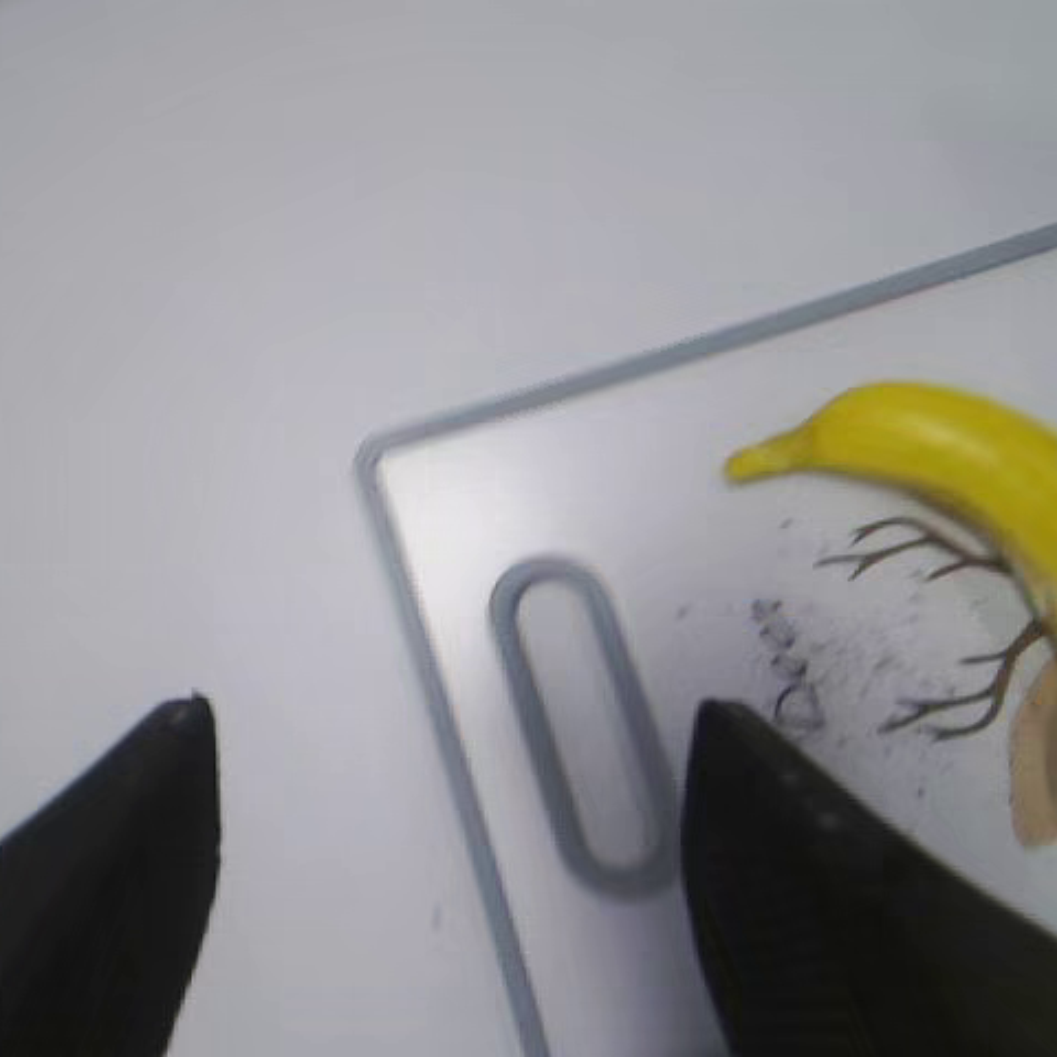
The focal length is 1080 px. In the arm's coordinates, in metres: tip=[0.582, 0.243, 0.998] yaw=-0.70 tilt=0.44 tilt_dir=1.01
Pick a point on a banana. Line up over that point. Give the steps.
Banana: pixel (936, 441)
Going straight down, the gripper lands at: (485, 651)
Offset right in the picture ≈ 0.129 m
Offset up in the picture ≈ 0.064 m
Picture right, in the arm's axes = (cos(yaw), sin(yaw)) = (cos(-0.70), sin(-0.70)) = (0.765, -0.644)
Picture up, in the arm's axes = (-sin(yaw), cos(yaw)) = (0.644, 0.765)
Move = offset right × picture right + offset up × picture up = 0.129 × (0.765, -0.644) + 0.064 × (0.644, 0.765) = (0.140, -0.034) m
Goal = tip + move = (0.582, 0.243) + (0.140, -0.034) = (0.722, 0.209) m
Length of the move = √(0.140² + (-0.034)²) = 0.144 m
Already lined up (within 0.02 m)? 0.144 ≥ 0.02, so no
